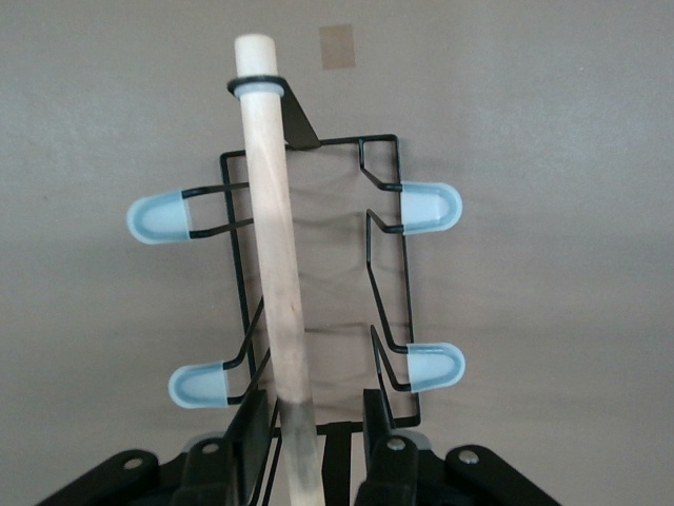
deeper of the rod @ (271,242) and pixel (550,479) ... pixel (550,479)
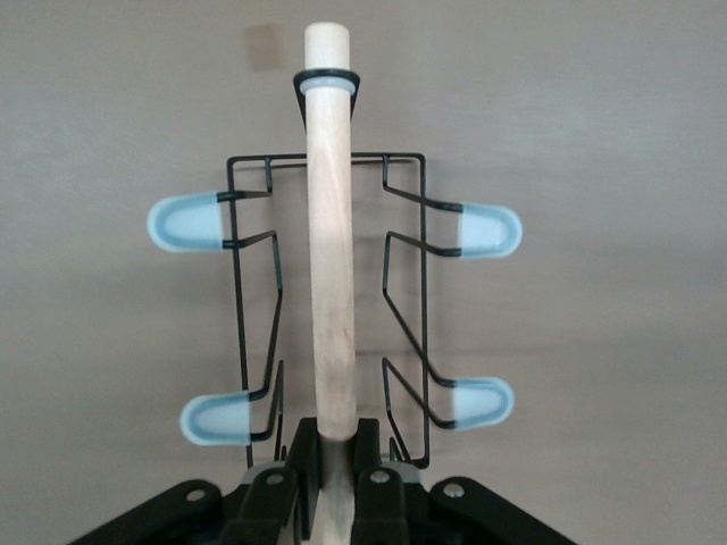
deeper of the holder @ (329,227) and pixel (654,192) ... pixel (654,192)
